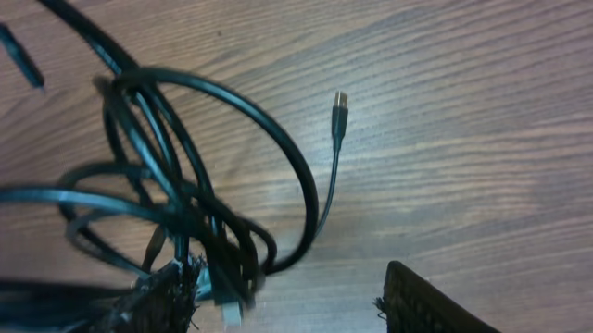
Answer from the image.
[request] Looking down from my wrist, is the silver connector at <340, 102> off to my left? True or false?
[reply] false
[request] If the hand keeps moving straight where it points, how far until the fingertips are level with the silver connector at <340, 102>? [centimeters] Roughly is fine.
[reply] Roughly 19 centimeters.
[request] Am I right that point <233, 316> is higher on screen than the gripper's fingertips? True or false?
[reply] False.
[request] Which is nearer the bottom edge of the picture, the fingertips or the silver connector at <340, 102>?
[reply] The fingertips.
